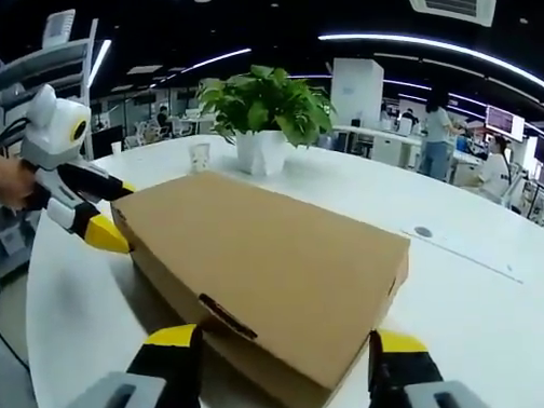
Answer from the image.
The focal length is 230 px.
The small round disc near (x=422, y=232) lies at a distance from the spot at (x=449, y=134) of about 2.349 m.
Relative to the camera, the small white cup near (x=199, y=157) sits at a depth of 0.654 m.
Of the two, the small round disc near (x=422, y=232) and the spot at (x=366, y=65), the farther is the spot at (x=366, y=65).
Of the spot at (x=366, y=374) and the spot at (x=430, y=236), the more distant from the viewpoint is the spot at (x=430, y=236).
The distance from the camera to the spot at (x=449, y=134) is 1.836 m.
